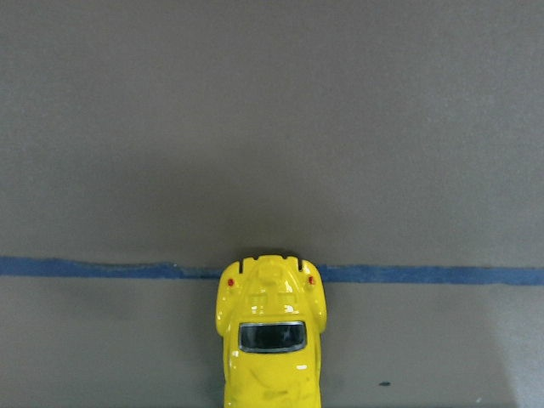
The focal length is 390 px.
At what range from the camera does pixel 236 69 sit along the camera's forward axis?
0.450 feet

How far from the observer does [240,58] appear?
0.136 m

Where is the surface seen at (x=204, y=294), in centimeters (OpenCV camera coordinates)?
(-3.1, 4.2, 17.9)

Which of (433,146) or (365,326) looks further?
(365,326)

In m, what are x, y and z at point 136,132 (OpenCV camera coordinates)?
(-0.051, -0.026, 0.146)

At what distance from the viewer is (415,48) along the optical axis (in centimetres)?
13.6

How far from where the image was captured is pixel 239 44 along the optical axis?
0.134 metres

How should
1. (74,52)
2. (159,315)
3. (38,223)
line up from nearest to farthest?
(74,52) < (38,223) < (159,315)

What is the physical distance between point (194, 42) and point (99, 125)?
0.046 metres

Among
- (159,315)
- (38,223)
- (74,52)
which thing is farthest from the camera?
(159,315)

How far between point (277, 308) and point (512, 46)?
0.126m

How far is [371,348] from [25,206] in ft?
0.556

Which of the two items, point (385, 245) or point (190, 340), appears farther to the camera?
point (190, 340)

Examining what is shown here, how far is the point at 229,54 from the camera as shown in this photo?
5.31 inches

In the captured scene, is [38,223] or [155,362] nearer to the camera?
[38,223]

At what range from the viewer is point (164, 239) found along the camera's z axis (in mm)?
166

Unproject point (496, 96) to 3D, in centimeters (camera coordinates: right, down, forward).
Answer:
(8.2, -3.9, 14.3)

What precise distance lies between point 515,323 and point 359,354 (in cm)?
7.7

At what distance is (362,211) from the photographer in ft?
0.533

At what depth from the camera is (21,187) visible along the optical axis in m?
0.154

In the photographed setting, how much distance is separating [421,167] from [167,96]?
10.0 centimetres

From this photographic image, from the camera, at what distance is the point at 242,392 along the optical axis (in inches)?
5.94
